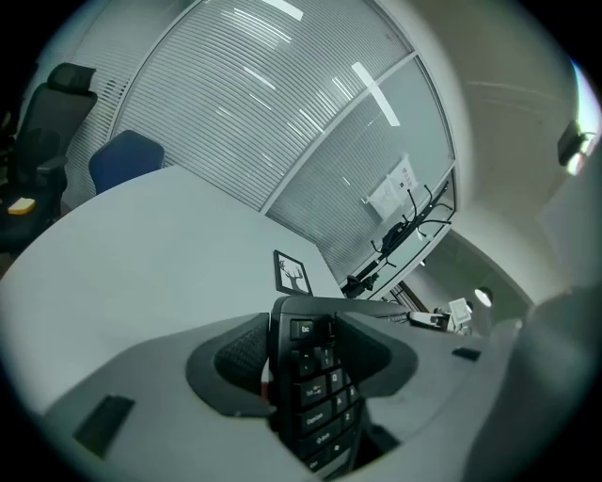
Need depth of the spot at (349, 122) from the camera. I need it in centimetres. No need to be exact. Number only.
64
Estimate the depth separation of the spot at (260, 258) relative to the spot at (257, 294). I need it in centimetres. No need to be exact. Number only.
13
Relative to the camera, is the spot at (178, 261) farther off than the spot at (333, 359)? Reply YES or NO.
YES
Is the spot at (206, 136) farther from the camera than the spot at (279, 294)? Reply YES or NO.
YES
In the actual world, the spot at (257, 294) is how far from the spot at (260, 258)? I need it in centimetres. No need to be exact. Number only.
15
